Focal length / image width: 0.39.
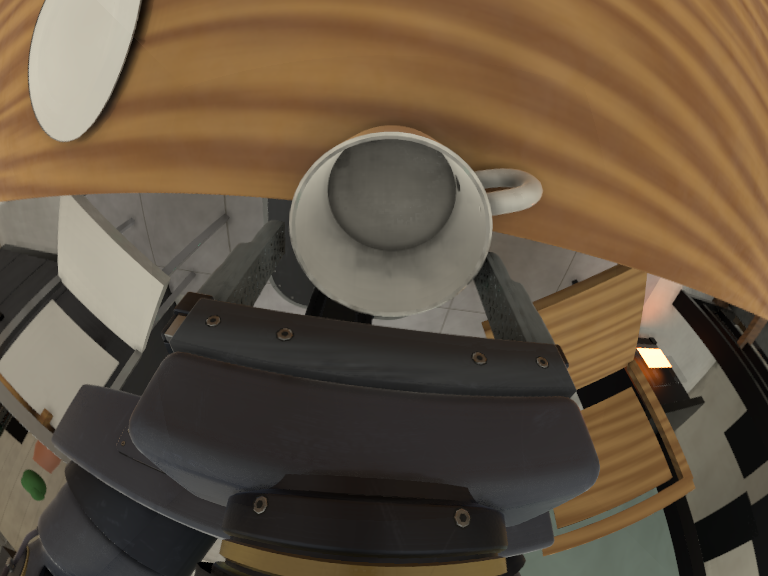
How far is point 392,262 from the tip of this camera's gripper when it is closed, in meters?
0.027

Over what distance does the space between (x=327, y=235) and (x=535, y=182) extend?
0.117 metres

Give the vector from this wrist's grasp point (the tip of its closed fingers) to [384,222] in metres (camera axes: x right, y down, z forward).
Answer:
(0.001, -0.021, 0.026)

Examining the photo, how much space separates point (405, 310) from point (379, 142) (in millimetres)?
97

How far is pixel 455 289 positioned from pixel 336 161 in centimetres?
10.2

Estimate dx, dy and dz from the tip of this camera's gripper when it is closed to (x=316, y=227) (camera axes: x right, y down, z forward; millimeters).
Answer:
(-36, -12, -7)

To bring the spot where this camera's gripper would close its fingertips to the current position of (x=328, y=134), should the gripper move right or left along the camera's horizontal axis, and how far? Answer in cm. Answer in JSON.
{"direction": "left", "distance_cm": 3.3}

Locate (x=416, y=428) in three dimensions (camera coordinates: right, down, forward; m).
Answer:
(0.006, 0.028, 0.054)

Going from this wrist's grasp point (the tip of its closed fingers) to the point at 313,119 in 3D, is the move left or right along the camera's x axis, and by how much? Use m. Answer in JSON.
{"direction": "left", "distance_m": 0.042}

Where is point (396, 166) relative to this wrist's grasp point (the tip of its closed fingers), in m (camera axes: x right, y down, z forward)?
(0.008, -0.051, 0.004)

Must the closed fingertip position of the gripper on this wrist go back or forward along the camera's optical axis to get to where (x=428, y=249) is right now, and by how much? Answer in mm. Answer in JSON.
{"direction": "forward", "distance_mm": 24}

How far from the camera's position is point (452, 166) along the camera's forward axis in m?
0.154

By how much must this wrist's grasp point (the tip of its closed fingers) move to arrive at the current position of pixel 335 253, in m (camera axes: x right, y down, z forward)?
(-0.027, 0.001, 0.006)

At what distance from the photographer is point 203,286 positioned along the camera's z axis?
98 millimetres

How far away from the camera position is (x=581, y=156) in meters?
0.157

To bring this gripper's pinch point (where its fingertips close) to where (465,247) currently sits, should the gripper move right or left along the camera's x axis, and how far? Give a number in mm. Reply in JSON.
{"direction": "right", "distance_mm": 43}

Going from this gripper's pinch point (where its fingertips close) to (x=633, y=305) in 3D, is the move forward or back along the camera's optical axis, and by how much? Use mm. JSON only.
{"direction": "forward", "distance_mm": 426}

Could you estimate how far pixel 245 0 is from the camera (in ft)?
0.342

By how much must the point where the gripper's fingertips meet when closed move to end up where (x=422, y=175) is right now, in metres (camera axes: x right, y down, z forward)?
(0.024, -0.047, 0.006)

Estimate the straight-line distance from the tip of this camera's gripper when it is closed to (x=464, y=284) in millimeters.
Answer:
50
